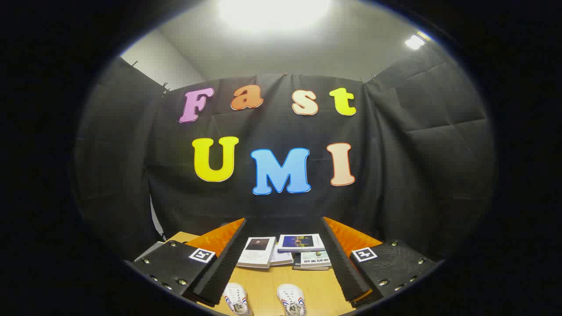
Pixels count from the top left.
1. The spot at (246, 253) — depth?
54.1 cm
2. Now determine: the spot at (339, 76) or the spot at (228, 151), which is farther from the camera?
the spot at (339, 76)
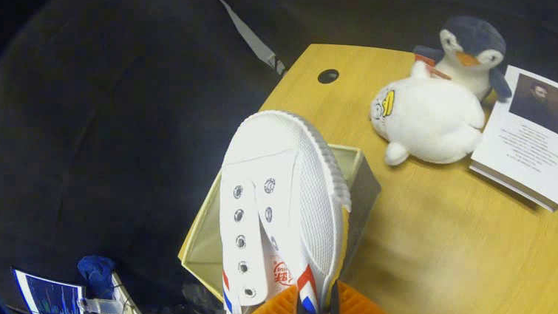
3. The open storage box seen at (364, 173) — depth?
28.6 cm
4. Now determine: the spot at (212, 89) or the white shoe seen at (281, 202), which is farther from the camera?
the spot at (212, 89)
